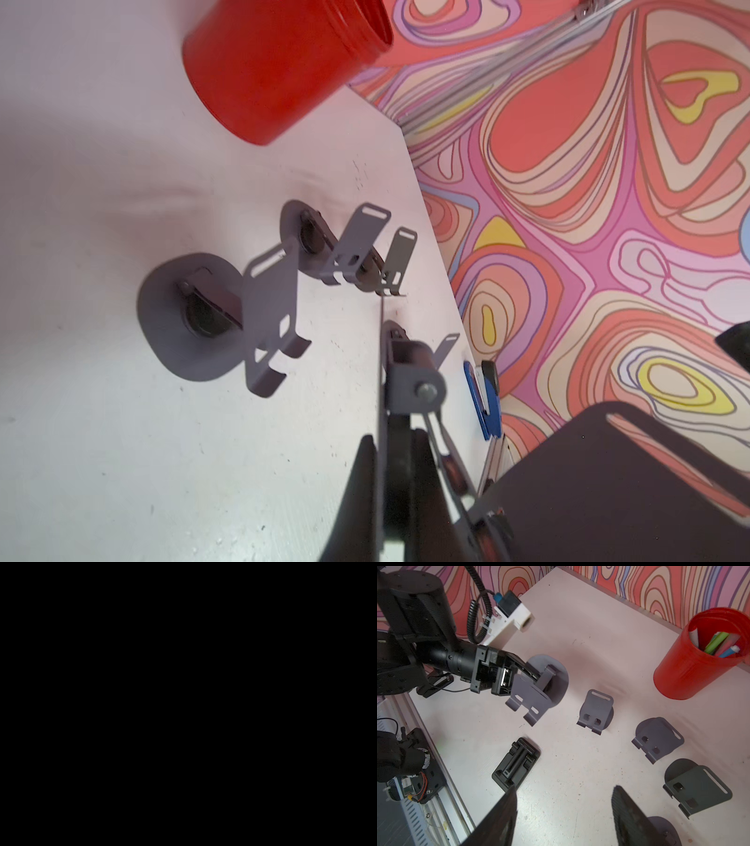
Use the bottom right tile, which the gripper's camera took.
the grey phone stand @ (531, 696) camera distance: 0.235 meters.
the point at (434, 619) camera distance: 0.211 meters.
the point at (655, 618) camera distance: 0.490 meters.
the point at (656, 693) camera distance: 0.401 meters.
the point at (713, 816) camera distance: 0.301 meters.
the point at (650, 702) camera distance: 0.396 meters.
